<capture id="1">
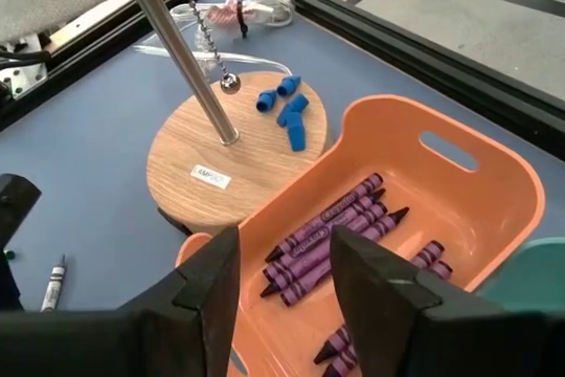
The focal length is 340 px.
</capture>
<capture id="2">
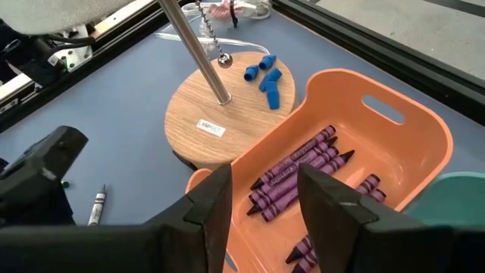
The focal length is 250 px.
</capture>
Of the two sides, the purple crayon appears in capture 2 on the right.
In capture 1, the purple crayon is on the right.
